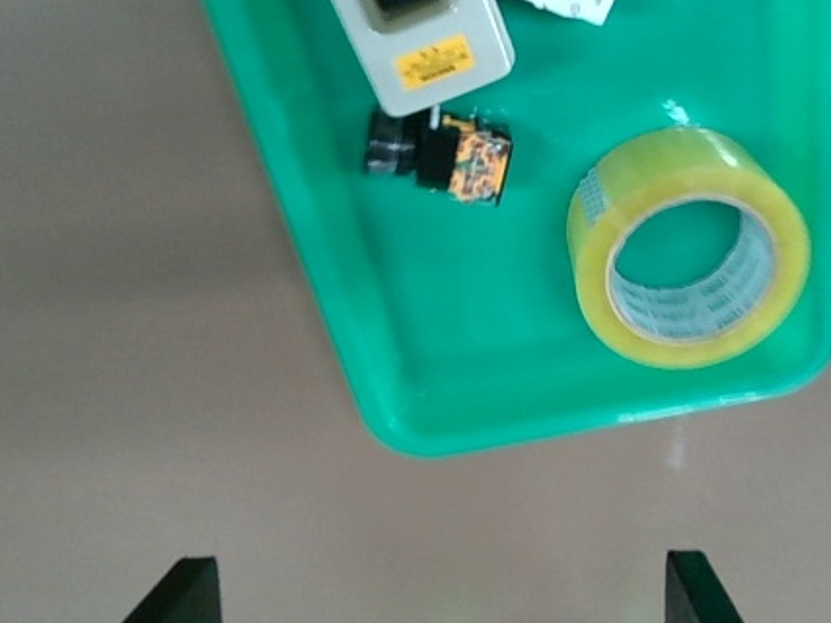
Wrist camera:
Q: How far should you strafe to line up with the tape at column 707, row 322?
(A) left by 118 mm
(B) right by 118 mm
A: B
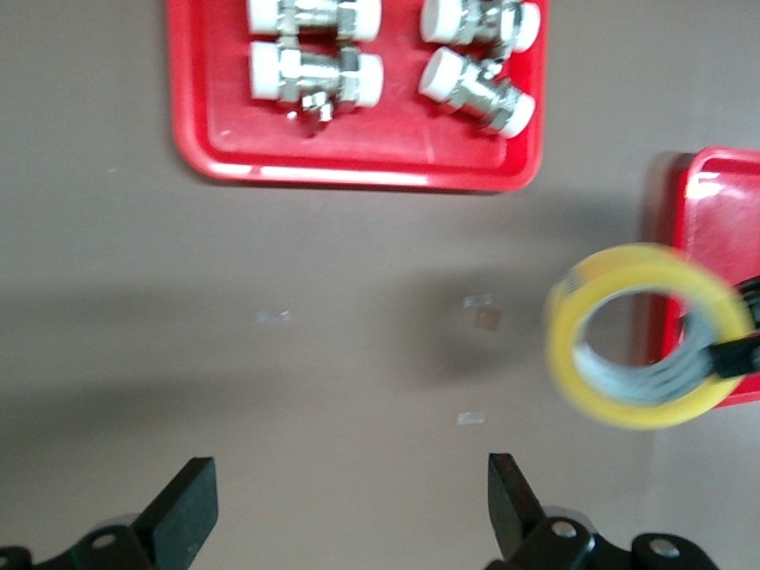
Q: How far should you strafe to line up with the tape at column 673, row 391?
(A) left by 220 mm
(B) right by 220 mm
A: B
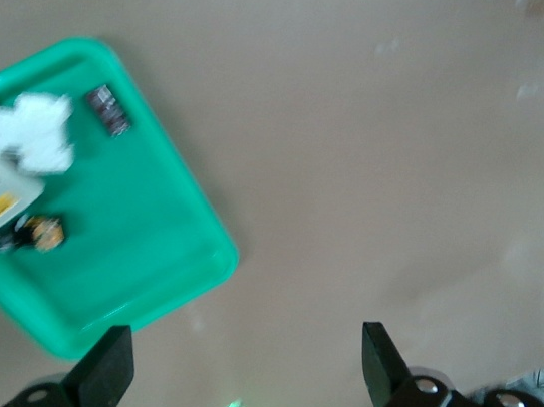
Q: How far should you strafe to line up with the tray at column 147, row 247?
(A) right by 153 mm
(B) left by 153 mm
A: B
